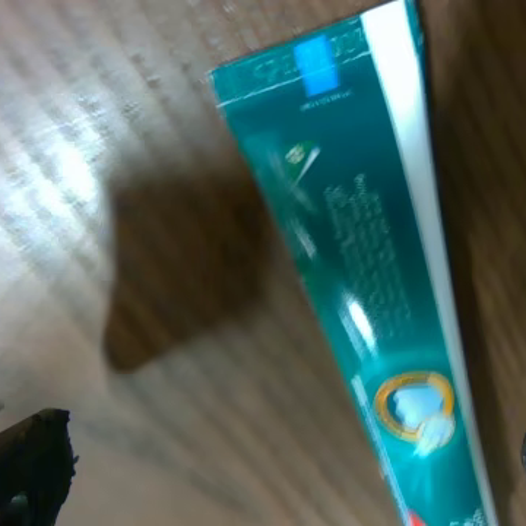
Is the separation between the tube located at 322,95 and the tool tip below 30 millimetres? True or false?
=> false
